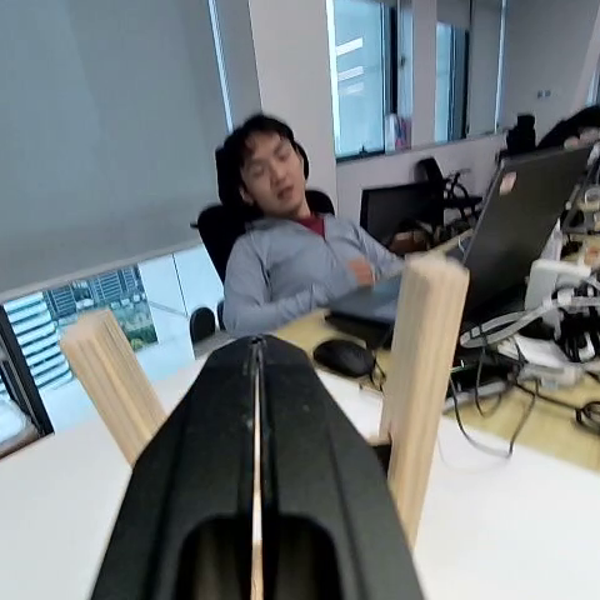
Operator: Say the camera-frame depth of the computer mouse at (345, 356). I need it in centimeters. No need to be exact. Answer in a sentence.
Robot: The computer mouse at (345, 356) sits about 59 cm away.
